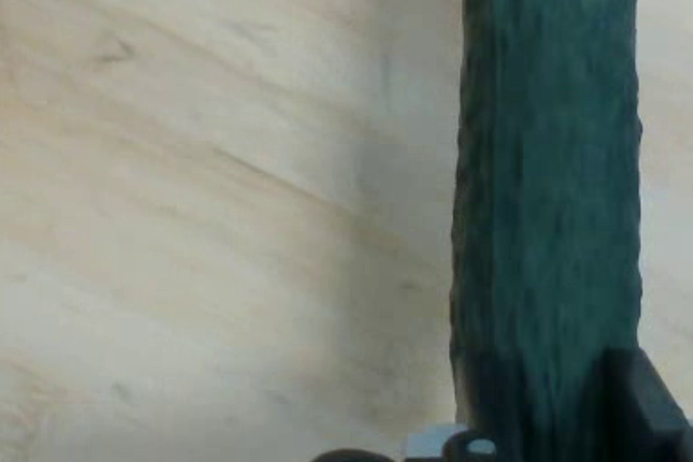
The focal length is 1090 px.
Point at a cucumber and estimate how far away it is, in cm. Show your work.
Pixel: (545, 230)
Edges: (453, 217), (637, 217)
Apparent span = 637 - 453 = 184 px
Actual span ≈ 3.4 cm
Depth = focal length · actual span / apparent span = 1090 · 3.4 / 184 = 20.1 cm
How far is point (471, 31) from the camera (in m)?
0.22
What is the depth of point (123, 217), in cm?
27.7
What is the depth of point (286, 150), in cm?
28.9
